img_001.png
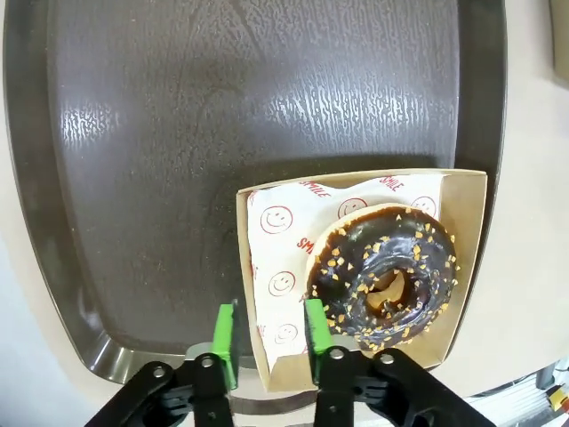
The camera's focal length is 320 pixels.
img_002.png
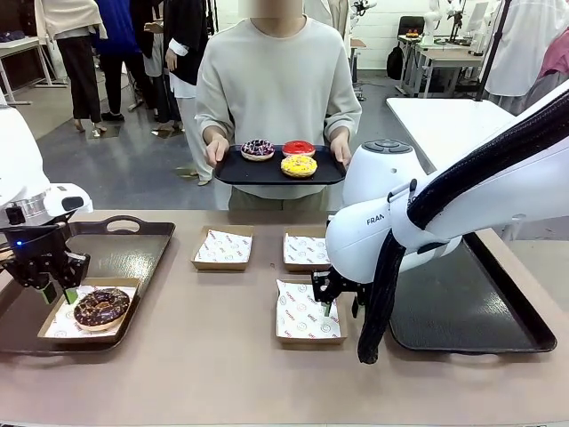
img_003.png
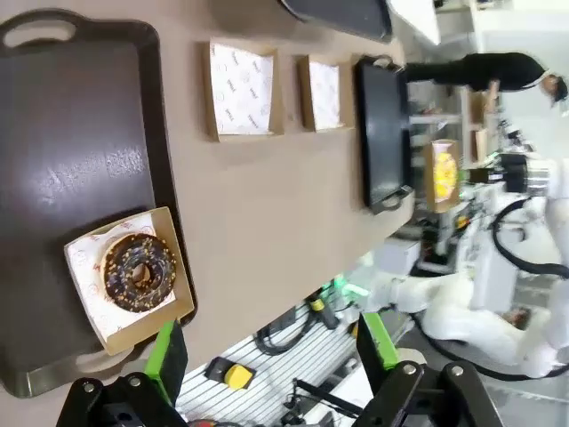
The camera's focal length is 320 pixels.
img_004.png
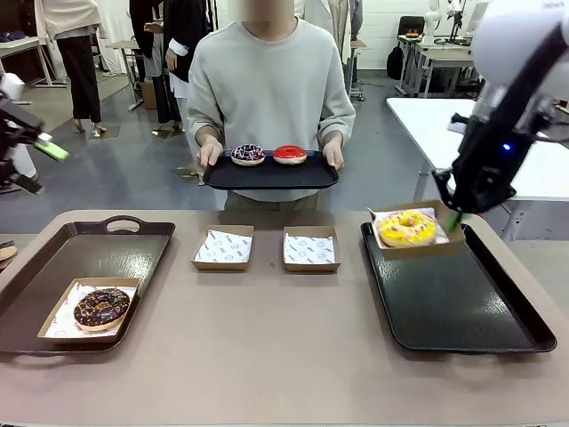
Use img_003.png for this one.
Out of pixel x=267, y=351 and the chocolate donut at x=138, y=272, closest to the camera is the chocolate donut at x=138, y=272.
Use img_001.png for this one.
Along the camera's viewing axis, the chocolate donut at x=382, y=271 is 6 in out.
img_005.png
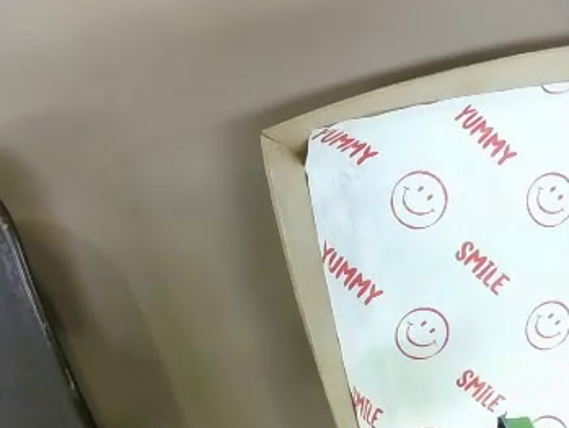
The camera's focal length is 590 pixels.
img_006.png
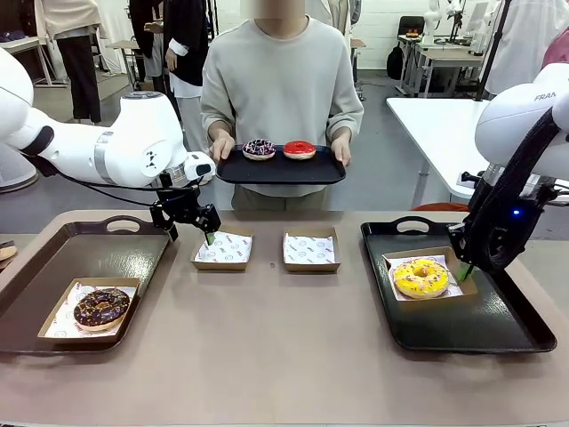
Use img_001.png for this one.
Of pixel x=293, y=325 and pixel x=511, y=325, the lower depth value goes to pixel x=293, y=325.
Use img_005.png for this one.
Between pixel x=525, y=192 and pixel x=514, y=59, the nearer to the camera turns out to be pixel x=514, y=59.
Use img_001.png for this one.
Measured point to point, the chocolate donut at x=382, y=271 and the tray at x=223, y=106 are 5 in apart.
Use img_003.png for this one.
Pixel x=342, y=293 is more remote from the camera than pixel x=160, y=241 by 25 in.
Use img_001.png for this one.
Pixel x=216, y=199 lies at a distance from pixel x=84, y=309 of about 5 in.
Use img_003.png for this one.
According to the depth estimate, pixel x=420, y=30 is 40 in from the camera.
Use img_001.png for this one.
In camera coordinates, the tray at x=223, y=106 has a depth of 6 in.
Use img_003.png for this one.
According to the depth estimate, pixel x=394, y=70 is 31 in from the camera.
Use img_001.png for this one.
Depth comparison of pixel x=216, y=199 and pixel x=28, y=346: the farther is pixel x=28, y=346.
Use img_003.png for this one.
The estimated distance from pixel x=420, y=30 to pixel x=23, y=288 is 55 in.
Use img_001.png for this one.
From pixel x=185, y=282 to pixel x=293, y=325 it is 3 in.
